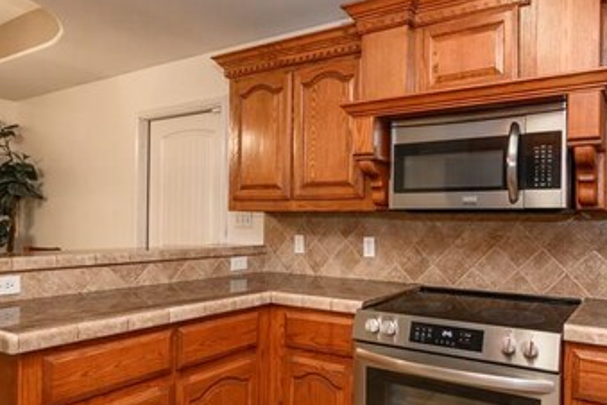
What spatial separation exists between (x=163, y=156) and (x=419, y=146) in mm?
2472

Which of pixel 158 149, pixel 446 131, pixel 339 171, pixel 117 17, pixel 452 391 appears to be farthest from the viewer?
pixel 158 149

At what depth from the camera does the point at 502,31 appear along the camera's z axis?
5.85 ft

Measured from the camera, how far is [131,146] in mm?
4143

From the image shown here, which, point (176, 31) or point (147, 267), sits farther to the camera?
point (176, 31)

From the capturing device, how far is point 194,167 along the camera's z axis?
145 inches

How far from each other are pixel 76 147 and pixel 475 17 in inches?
154

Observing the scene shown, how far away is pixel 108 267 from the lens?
2.35 meters

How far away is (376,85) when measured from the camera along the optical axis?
209cm

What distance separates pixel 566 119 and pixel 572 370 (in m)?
0.88

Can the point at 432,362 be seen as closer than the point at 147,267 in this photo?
Yes

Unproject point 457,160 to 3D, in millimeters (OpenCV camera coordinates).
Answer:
(647, -175, 1863)

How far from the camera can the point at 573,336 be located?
1.35 m

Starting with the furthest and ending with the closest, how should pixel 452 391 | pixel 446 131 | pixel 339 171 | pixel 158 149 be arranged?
pixel 158 149 → pixel 339 171 → pixel 446 131 → pixel 452 391

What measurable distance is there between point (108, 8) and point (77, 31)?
0.52 meters

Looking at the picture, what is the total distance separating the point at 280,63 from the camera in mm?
2667

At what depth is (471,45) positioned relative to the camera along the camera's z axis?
1859mm

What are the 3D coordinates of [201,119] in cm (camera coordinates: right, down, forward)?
(-69, -59, 368)

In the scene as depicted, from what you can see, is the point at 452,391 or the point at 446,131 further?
the point at 446,131

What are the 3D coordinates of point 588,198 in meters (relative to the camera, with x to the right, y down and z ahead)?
(1.05, -0.02, 1.55)

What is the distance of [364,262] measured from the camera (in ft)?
8.68

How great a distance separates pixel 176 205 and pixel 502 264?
8.35 ft

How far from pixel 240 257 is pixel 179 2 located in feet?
4.77
